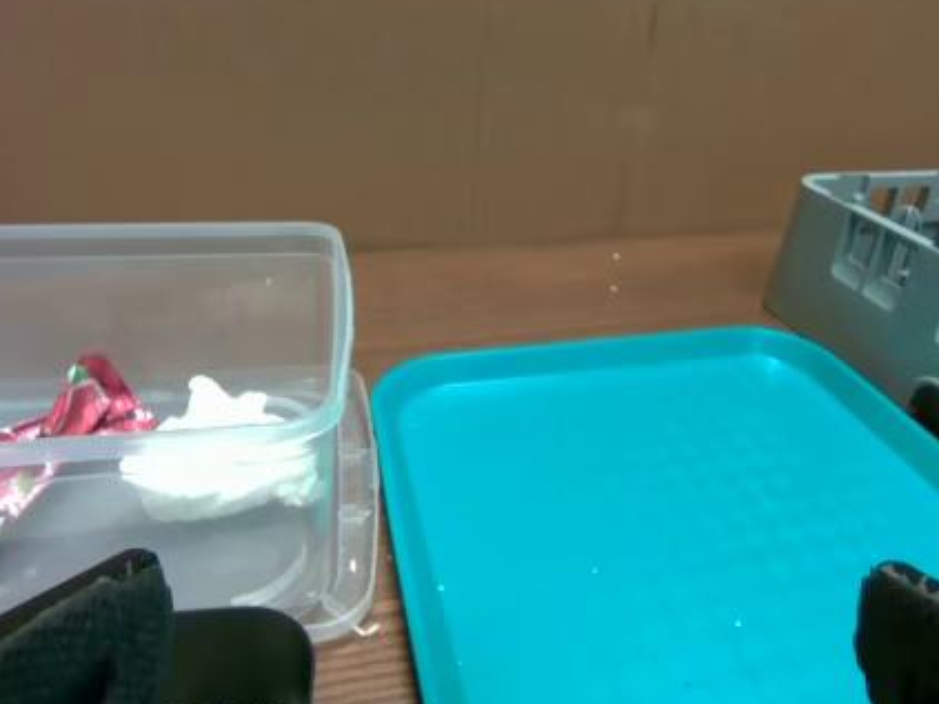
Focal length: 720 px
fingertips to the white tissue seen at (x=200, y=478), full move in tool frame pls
4.0 inches to the left / 2.8 inches down / 4.7 inches forward.
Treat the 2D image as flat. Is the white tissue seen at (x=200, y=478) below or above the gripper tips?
Above.
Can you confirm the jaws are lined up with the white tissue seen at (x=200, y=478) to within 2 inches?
No.
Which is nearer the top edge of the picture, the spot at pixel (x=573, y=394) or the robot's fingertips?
The spot at pixel (x=573, y=394).
